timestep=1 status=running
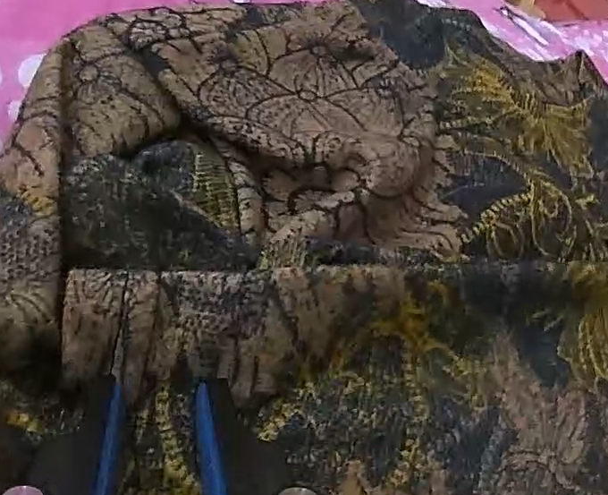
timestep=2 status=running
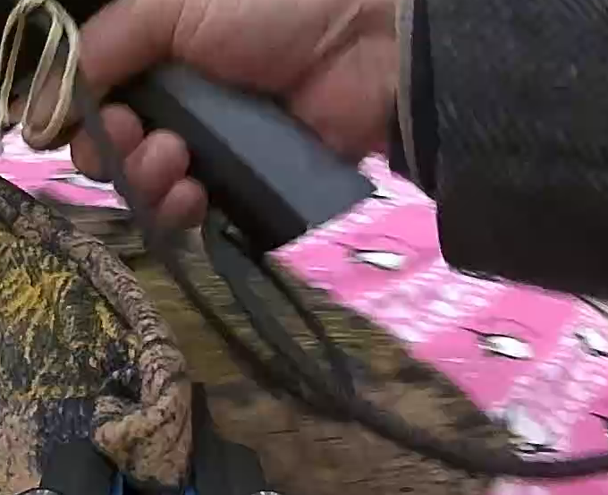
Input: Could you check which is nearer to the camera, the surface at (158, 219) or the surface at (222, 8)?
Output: the surface at (222, 8)
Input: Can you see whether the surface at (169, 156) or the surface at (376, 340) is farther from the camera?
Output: the surface at (376, 340)
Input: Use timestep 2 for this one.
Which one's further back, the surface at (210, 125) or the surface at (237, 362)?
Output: the surface at (237, 362)
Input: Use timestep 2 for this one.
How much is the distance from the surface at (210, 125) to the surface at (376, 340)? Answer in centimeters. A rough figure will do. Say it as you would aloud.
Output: twenty-three centimetres
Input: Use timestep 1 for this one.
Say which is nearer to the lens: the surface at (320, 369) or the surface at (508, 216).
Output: the surface at (320, 369)
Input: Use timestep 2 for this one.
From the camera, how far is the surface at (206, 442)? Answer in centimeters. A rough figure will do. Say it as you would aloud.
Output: ten centimetres
